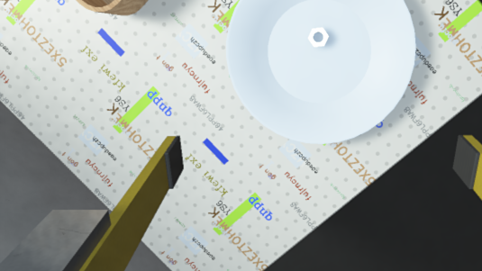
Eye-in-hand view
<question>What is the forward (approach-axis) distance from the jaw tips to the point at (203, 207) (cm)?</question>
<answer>Along where the gripper points, the separation between its tips and the point at (203, 207) is 28.4 cm.</answer>
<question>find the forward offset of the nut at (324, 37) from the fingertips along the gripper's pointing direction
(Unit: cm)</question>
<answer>The forward distance from the fingertips along the gripper's axis to the nut at (324, 37) is 29.9 cm.</answer>
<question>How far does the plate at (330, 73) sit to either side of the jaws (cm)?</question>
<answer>Lining my fingers up with the plate at (330, 73) takes a sideways move of 3.5 cm to the right.</answer>
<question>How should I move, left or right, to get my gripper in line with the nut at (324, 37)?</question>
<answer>The lateral correction needed for the nut at (324, 37) is to the right.</answer>
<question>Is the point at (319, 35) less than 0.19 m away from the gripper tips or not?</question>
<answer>no</answer>
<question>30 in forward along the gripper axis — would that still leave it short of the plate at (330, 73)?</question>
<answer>no</answer>
